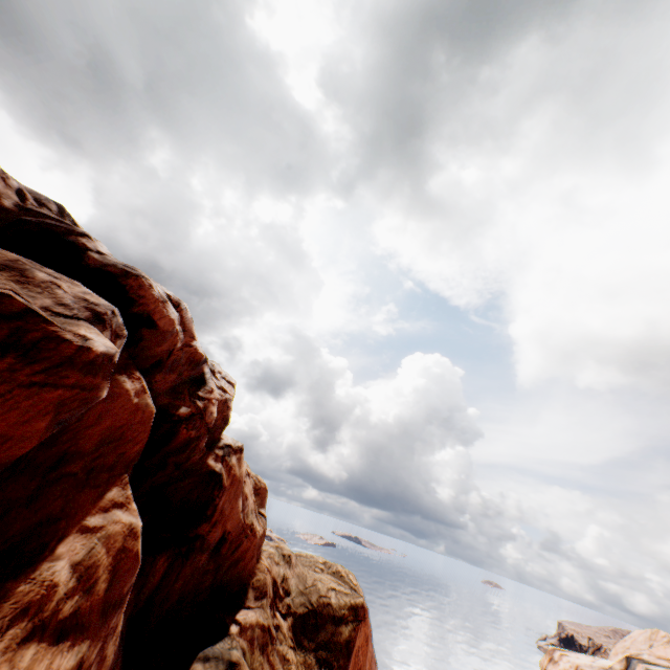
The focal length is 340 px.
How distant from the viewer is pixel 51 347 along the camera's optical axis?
492 cm

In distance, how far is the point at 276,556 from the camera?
2005 cm

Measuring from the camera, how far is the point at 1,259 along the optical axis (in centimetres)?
554

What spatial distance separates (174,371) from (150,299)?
314cm

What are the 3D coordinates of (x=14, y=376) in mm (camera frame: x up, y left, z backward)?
(-566, 4392, -4586)

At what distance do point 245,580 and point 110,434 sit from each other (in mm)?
11834

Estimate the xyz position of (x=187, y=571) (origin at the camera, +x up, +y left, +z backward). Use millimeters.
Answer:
(-8346, 5200, -11844)

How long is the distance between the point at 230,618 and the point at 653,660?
2683 cm

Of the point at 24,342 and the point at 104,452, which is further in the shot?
the point at 104,452

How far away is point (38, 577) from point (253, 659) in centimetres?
1087

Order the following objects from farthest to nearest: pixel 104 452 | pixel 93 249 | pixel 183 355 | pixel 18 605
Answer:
pixel 183 355, pixel 93 249, pixel 104 452, pixel 18 605

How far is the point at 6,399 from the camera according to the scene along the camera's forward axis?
4.54 meters

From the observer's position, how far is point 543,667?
106 ft

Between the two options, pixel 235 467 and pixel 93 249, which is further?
pixel 235 467

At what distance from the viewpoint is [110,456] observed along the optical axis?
26.3ft

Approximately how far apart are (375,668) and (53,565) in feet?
73.3

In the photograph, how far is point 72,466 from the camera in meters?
7.05

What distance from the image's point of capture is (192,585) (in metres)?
12.9

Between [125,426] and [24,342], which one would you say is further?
[125,426]

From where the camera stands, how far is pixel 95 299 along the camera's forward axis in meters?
6.82

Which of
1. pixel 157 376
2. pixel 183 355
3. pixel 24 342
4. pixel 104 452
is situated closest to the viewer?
pixel 24 342

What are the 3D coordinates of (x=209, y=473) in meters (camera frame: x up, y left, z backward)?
(-5.21, 4.70, -12.59)

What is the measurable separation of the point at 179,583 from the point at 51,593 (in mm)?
7701
